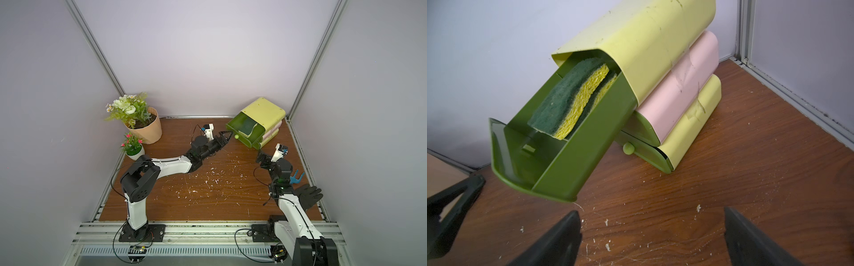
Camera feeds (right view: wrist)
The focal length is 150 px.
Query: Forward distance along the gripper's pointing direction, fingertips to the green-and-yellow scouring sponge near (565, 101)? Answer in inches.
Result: 4.7
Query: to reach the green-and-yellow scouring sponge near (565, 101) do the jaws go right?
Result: No
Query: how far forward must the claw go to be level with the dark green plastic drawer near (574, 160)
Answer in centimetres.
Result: 5.8
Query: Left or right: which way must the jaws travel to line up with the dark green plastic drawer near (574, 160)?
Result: left
